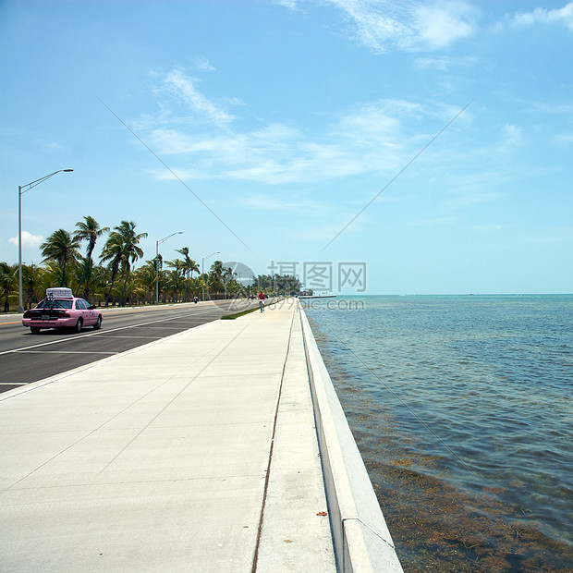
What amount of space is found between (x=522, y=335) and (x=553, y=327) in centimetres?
1146

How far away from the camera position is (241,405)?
7.95 metres

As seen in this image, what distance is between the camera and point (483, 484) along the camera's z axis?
646 centimetres

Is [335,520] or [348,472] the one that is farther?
[348,472]

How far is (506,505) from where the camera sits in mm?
5855

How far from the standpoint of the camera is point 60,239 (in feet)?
216

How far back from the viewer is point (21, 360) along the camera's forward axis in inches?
526

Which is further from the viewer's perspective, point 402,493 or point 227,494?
point 402,493

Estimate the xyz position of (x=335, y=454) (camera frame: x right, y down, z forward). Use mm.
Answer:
(458, 1582, 4918)

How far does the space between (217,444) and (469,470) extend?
341 cm

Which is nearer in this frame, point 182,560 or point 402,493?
point 182,560

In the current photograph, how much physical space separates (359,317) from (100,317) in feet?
122

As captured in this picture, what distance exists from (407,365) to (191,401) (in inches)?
436

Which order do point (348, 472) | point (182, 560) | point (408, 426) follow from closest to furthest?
point (182, 560), point (348, 472), point (408, 426)

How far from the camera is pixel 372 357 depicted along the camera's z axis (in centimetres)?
1997

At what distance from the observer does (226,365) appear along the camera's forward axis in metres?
12.0

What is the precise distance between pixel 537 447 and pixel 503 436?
26.0 inches

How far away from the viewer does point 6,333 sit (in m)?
22.6

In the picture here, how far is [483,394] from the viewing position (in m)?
12.7

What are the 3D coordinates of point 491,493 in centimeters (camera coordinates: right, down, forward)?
(242, 246, 617)

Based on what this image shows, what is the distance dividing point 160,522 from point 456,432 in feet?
20.4

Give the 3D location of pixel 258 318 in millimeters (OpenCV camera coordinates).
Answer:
(-1739, 1967, 32156)

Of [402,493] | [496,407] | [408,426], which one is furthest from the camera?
[496,407]
